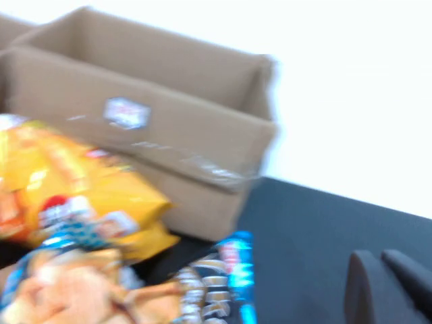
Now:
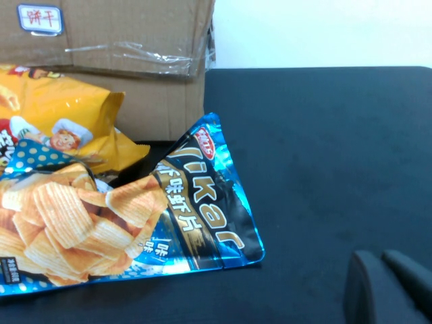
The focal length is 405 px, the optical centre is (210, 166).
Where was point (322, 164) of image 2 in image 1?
[335, 304]
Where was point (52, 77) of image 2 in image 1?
[120, 169]
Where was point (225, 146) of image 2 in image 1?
[249, 265]
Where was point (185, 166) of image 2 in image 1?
[206, 278]
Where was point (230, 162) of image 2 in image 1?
[250, 282]
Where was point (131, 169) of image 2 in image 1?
[156, 256]
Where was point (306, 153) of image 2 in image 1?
[322, 287]
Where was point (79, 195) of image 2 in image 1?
[107, 285]
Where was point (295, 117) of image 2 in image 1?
[320, 245]
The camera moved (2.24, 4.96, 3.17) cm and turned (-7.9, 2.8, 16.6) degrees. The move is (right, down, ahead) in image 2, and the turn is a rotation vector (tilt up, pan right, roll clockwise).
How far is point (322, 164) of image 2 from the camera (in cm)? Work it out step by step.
Same point in image 1: (335, 304)
Lens distortion: small
Corrected for the turn = (335, 304) rotated by (7.9, -2.8, -16.6) degrees = (335, 207)
Shift in y = 207 - 164 = 43 px
Pixels from centre = 207 - 166 = 41 px
Depth = (focal length * move down - pixels from centre * move ahead) / shift = (405 * 4.96 - 41 * 3.17) / 43 = (2008.8 - 129.97) / 43 = 1878.83 / 43 = 43.7 cm
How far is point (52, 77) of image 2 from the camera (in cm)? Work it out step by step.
Same point in image 1: (120, 169)
Lens distortion: small
Corrected for the turn = (120, 169) rotated by (7.9, -2.8, -16.6) degrees = (95, 142)
Shift in y = 142 - 77 = 65 px
Pixels from centre = 142 - 166 = -24 px
Depth = (focal length * move down - pixels from centre * move ahead) / shift = (405 * 4.96 - (-24) * 3.17) / 65 = (2008.8 - (-76.08)) / 65 = 2084.88 / 65 = 32.1 cm
